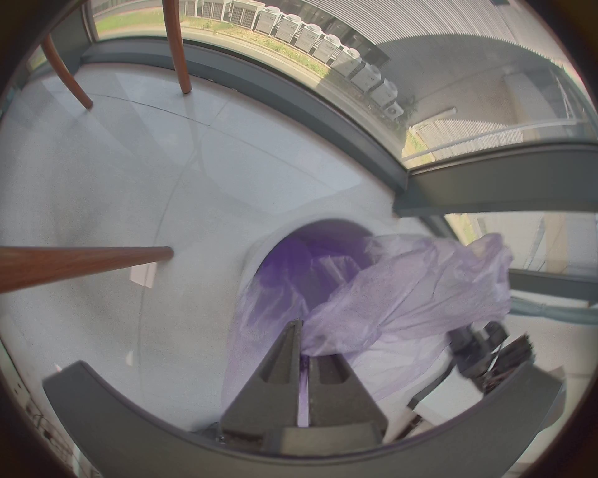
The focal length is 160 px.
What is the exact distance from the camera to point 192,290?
1.065 feet

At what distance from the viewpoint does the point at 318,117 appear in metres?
0.374

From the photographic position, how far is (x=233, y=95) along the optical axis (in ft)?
1.074

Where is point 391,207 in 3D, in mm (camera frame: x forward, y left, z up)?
(562, -350, 122)

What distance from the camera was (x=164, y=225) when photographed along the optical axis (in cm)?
29.5

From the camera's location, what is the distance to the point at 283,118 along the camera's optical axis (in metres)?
0.387

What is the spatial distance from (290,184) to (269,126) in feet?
0.560

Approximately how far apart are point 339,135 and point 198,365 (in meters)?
0.750

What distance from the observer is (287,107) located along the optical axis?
361mm

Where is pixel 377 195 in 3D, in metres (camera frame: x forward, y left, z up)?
(0.531, -0.276, 0.156)

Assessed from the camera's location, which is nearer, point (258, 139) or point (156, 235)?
point (156, 235)

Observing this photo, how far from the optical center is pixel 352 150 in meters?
0.446

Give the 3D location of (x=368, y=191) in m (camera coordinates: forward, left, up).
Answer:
(0.514, -0.235, 0.165)

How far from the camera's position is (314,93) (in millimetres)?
360

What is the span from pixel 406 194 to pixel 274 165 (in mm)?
471

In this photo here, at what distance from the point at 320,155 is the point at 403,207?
0.349m

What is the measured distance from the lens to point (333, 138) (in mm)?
425

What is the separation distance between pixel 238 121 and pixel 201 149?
0.117 meters

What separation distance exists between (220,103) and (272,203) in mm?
309
